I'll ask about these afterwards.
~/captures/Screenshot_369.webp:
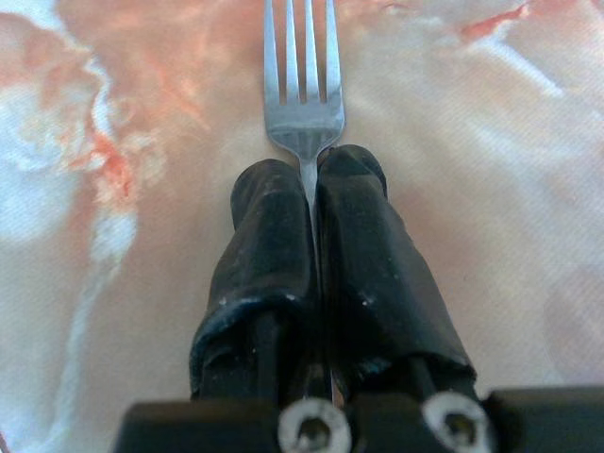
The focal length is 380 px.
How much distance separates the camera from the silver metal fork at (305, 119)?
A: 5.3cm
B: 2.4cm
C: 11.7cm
C
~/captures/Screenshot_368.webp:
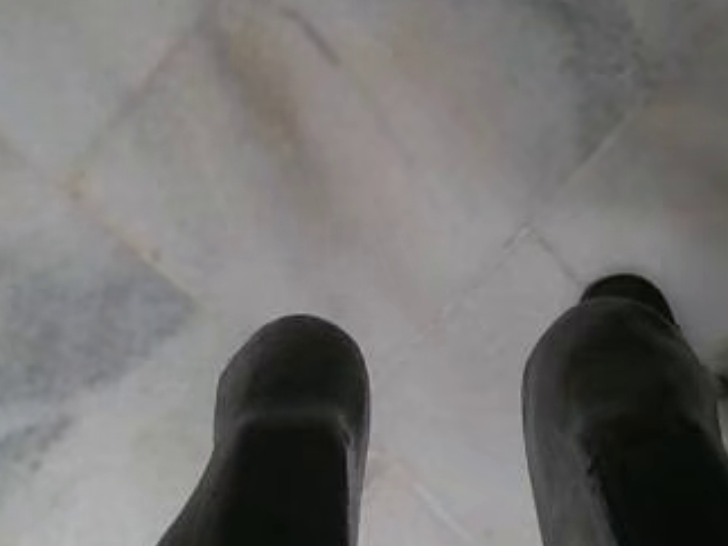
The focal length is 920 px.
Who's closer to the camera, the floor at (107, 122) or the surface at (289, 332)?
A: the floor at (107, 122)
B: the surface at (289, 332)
B
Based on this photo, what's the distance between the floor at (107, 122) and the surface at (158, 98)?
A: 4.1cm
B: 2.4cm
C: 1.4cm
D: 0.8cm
A
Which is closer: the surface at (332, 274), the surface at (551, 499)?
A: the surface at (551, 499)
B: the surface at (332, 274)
A
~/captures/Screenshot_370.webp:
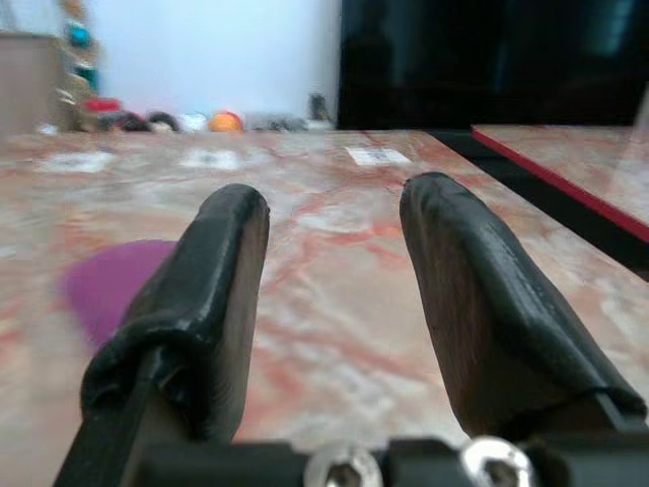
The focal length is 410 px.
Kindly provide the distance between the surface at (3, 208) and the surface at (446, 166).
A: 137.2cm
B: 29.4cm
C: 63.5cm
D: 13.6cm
C
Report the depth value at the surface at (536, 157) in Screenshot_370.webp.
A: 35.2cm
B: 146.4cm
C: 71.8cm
C
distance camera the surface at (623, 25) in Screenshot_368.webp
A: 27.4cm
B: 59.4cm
B
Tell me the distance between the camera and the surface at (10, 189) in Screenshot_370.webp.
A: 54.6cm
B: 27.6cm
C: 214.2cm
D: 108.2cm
A
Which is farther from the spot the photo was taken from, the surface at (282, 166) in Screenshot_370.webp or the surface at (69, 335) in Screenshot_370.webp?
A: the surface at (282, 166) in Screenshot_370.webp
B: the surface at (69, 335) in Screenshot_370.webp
A
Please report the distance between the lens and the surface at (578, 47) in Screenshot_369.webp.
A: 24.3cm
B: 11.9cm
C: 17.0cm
B
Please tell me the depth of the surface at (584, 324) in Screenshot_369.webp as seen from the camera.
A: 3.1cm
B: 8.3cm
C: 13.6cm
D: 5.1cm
B
